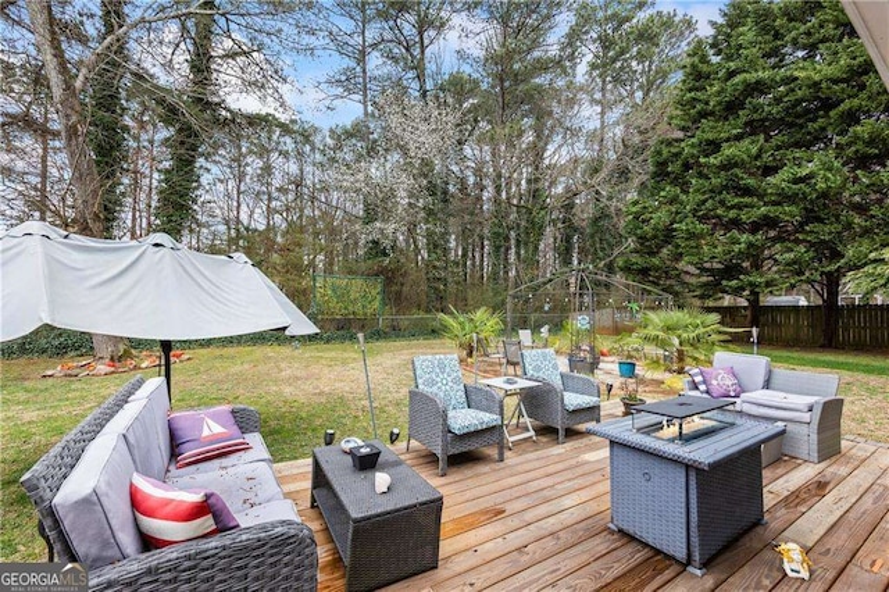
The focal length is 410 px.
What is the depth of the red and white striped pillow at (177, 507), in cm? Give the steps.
Edge pixels: (133, 515), (234, 515)
Physical size ~ 36.4 cm
Size in the image = 234 - 133 = 101 px
Depth = focal length * physical size / size in the image = 410 * 36.4 / 101 = 147.8 cm
